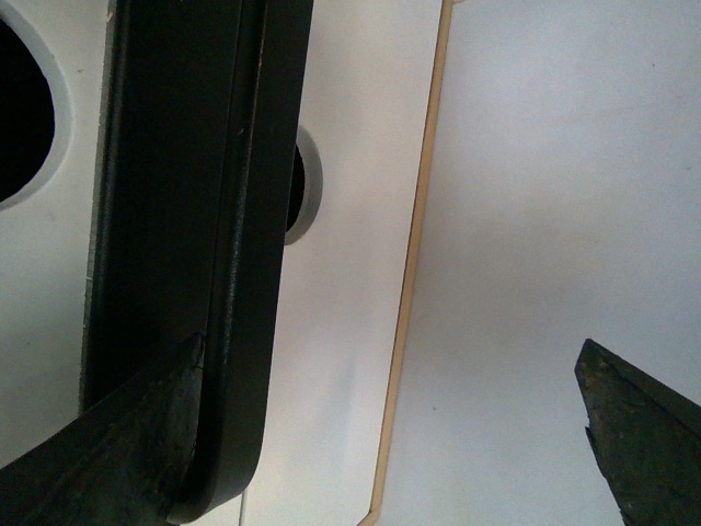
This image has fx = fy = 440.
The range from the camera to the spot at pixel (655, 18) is 18.3 cm.
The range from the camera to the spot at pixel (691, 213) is 17.5 cm.
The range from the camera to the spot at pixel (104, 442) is 6.5 cm.
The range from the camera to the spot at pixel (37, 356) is 8.8 cm.
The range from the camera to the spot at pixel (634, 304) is 18.6 cm.
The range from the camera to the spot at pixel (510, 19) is 21.6 cm.
